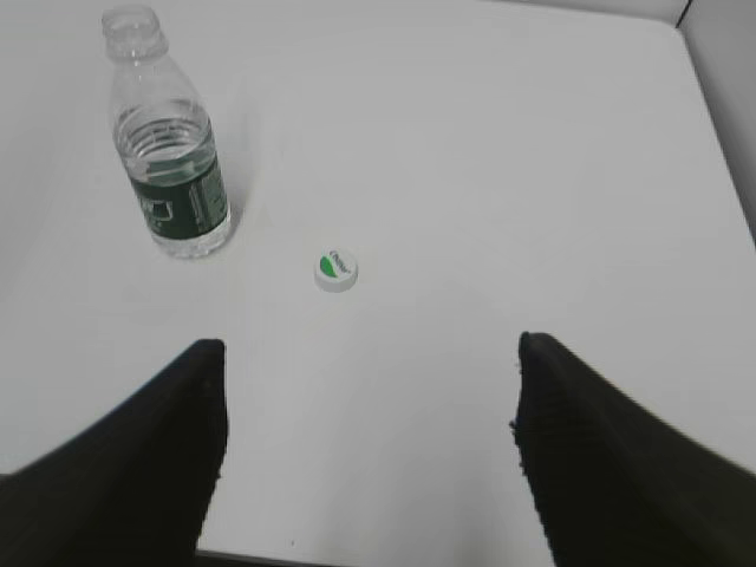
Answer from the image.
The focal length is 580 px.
**What's the approach-axis offset to the bottle from the fingertips?**
10.0 inches more.

**Please report the distance between the lens and the white cap.**
Maybe 16.3 inches.

**Identify whether the white cap is left or right of the gripper in the image.**
Left!

**Gripper aimed at the bottle, within 2 inches? Write 1 for yes and 0 for no.**
0

